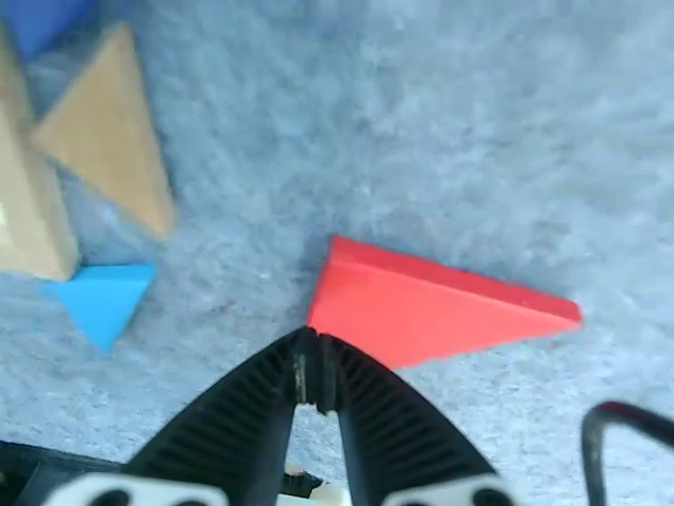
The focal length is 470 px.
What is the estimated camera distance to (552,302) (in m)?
0.124

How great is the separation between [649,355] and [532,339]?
34mm

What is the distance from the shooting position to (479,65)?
0.085 m

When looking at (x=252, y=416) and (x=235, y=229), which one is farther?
(x=235, y=229)

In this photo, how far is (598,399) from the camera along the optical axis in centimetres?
15.7

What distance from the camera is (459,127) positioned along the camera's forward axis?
0.310ft

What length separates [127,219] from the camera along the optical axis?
123mm

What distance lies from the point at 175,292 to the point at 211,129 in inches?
2.38

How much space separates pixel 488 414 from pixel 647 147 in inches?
4.30

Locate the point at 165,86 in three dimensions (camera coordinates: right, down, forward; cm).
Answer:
(-3.6, -3.3, 9.5)

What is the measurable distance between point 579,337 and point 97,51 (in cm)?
13.8

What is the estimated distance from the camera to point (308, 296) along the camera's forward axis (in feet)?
0.448

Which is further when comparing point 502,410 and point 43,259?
point 502,410

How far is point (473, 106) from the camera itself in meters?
0.091

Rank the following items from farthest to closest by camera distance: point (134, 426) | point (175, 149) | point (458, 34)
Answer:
point (134, 426), point (175, 149), point (458, 34)

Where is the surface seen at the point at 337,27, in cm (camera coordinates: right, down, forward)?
(-0.2, -3.9, 8.3)

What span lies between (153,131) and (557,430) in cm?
16.3

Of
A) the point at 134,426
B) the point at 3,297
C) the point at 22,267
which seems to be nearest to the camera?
the point at 22,267

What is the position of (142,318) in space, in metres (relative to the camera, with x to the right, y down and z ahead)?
(-0.066, 0.021, 0.153)

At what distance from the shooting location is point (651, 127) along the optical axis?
0.091 metres

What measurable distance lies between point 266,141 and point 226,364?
9.4 cm

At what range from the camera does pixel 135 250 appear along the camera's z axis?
13.1 centimetres

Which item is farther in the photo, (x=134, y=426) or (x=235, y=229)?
(x=134, y=426)
